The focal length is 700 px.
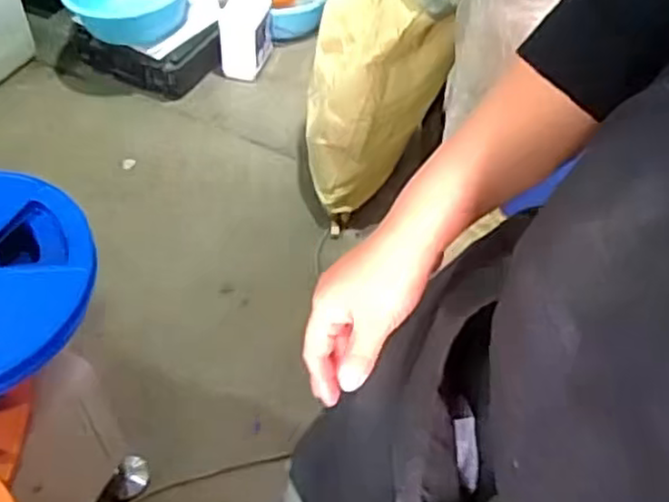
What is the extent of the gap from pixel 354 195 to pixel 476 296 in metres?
1.125

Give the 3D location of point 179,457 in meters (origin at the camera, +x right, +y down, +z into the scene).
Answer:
(-0.283, 0.370, 1.267)

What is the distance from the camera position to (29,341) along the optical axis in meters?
0.757

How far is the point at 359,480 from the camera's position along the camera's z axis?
0.652 meters

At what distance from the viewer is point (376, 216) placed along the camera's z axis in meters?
1.612

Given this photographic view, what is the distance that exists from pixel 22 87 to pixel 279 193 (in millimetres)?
807

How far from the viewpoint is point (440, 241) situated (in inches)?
17.99

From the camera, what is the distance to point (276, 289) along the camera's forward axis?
155.3 cm

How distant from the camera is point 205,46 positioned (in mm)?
1827

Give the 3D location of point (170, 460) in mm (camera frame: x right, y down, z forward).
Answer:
(-300, 376, 1267)

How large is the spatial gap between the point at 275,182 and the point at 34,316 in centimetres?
100.0

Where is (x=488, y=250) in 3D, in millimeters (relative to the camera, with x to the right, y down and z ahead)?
(105, -2, 496)

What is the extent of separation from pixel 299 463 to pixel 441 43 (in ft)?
2.928

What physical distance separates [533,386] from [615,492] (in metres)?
0.057

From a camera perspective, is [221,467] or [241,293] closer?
[221,467]

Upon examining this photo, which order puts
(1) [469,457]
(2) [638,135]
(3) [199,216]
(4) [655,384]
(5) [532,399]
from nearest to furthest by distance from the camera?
(4) [655,384] < (2) [638,135] < (5) [532,399] < (1) [469,457] < (3) [199,216]

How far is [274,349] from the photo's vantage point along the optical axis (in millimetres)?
1462

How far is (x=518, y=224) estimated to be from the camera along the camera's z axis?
0.498 m

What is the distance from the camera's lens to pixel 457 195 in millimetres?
441

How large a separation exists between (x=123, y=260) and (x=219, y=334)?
11.48 inches

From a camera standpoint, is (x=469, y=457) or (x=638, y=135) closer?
(x=638, y=135)

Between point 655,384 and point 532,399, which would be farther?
point 532,399

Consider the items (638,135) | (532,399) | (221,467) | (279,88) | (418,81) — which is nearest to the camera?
(638,135)
